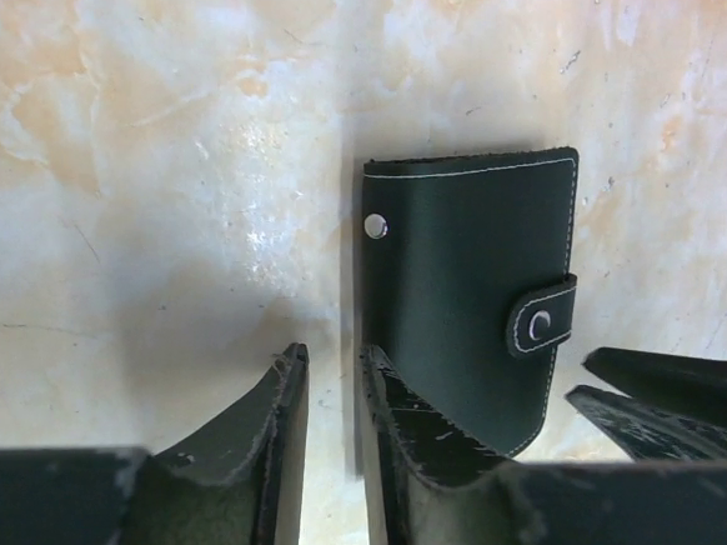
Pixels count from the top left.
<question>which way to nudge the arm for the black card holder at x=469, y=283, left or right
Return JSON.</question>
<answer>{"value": "right"}</answer>
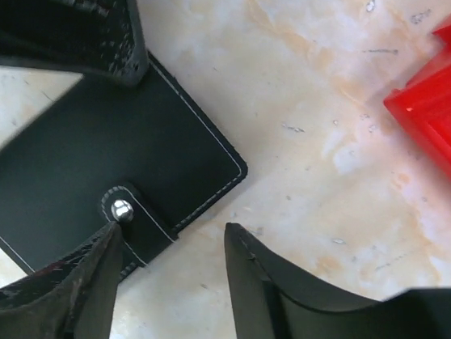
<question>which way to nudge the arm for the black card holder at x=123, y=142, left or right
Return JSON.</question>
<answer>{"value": "left"}</answer>
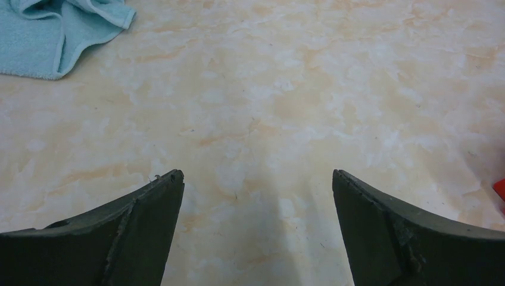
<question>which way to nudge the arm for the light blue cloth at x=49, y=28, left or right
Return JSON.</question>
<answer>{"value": "left"}</answer>
